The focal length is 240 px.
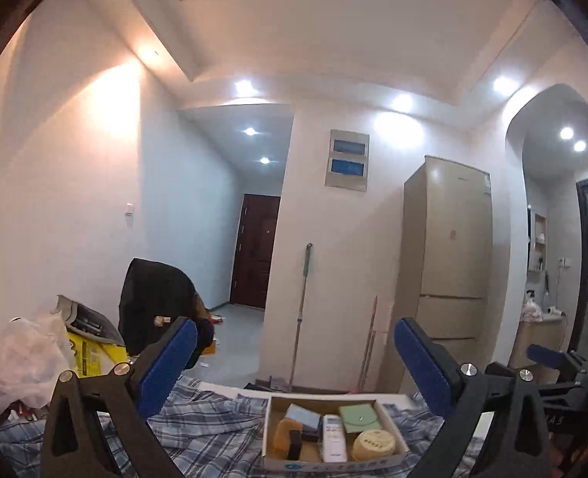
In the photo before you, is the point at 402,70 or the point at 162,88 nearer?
the point at 402,70

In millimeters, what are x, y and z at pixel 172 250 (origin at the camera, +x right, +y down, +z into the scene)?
(-1374, 117, 2438)

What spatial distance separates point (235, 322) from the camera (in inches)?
131.65

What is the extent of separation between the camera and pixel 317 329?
1.637 metres

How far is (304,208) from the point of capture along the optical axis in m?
1.769

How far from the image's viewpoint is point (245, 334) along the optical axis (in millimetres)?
2876

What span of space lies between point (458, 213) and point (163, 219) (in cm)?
255.5

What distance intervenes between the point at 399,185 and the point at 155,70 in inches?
91.94

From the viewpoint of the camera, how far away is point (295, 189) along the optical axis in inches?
70.56

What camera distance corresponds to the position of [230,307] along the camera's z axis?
160.90 inches

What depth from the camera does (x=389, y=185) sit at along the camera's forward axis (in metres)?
1.717

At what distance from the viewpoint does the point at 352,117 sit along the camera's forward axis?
1811 mm

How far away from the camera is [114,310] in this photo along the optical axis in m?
1.524

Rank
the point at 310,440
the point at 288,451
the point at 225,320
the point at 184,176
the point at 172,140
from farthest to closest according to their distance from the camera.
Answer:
the point at 225,320, the point at 184,176, the point at 172,140, the point at 310,440, the point at 288,451

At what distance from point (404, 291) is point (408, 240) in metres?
0.345

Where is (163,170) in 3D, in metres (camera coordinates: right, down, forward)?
(-1.318, -0.703, 2.064)

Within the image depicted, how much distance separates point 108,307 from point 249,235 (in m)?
3.201

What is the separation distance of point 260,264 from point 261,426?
13.457 ft

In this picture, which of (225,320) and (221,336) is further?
(225,320)

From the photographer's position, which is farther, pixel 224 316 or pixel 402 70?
pixel 224 316

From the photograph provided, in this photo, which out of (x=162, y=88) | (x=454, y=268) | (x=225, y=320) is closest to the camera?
(x=454, y=268)

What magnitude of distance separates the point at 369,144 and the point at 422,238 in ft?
3.100

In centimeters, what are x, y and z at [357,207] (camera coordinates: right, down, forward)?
(47.7, -23.5, 172.6)
